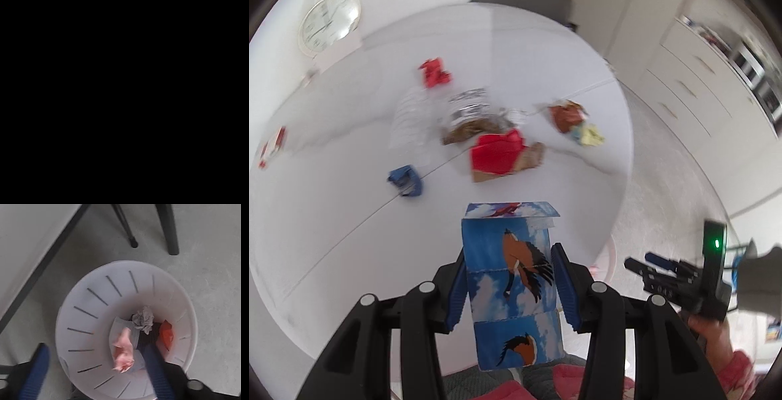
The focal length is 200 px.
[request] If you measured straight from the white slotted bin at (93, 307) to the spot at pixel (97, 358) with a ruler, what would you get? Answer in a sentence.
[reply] The spot at pixel (97, 358) lies at a distance from the white slotted bin at (93, 307) of about 119 mm.
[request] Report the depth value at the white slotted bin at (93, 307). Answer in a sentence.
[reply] In this image, the depth of the white slotted bin at (93, 307) is roughly 434 mm.
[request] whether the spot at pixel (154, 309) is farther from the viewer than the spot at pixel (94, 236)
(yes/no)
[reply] No
